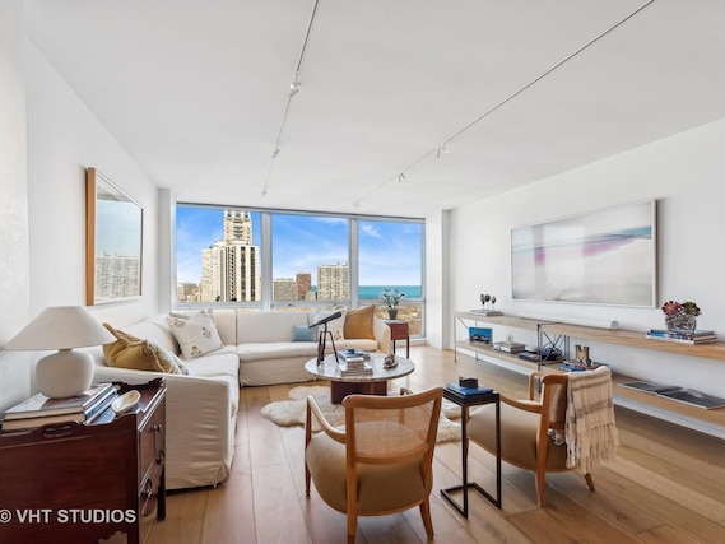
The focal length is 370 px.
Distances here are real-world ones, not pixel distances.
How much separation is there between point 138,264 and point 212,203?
2.24m

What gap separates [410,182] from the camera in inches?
181

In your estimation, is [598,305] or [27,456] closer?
[27,456]

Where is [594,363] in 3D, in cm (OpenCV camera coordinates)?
(231, 91, 372)

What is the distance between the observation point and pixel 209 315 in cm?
463

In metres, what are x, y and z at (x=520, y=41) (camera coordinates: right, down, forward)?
(0.81, -1.18, 1.90)

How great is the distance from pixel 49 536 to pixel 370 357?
2516 millimetres

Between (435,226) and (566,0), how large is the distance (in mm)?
4899

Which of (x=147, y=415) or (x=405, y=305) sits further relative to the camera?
(x=405, y=305)

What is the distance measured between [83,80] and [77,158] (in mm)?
478

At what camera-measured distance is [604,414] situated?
206 cm

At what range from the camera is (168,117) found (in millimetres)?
2746

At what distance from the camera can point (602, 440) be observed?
204cm

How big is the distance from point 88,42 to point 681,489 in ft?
13.4

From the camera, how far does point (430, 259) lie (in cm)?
674

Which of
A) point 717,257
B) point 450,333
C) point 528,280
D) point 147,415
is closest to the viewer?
point 147,415

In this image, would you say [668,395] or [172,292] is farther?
[172,292]

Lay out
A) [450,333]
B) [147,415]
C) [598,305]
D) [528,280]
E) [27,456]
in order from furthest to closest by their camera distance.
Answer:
[450,333] > [528,280] > [598,305] > [147,415] > [27,456]

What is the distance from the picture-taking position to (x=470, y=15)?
172 cm

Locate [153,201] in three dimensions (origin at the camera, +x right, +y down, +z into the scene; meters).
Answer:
(-2.55, -0.86, 4.54)

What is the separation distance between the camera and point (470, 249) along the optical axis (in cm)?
581

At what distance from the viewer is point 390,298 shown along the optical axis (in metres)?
6.32

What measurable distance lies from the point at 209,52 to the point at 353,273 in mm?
4831
